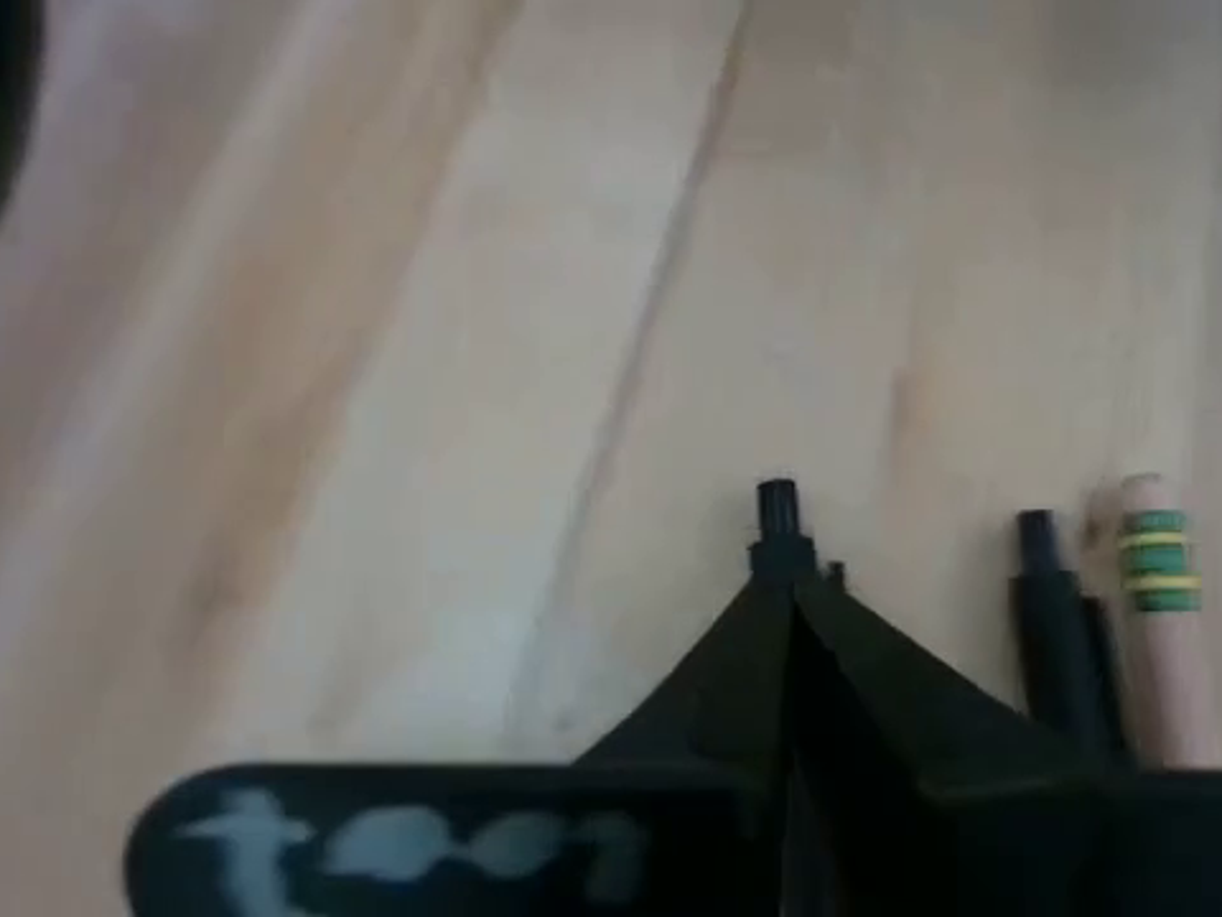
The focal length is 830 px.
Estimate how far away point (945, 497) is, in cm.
12.7
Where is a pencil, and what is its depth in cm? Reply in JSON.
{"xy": [1157, 561], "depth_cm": 11.9}
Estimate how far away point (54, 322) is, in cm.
14.5
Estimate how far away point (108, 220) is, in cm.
15.1
